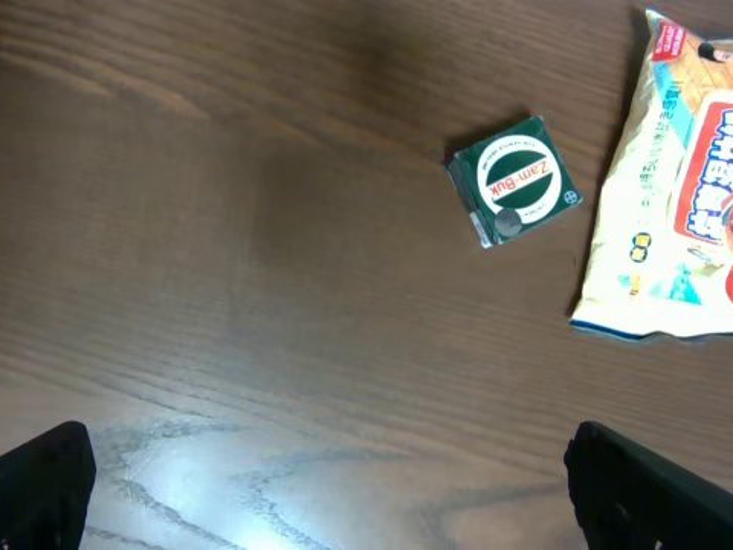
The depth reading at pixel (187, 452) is 29cm.
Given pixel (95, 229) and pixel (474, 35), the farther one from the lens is pixel (474, 35).
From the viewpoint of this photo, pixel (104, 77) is 29cm away.
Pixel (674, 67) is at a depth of 32cm.
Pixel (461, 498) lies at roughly 32cm from the camera.
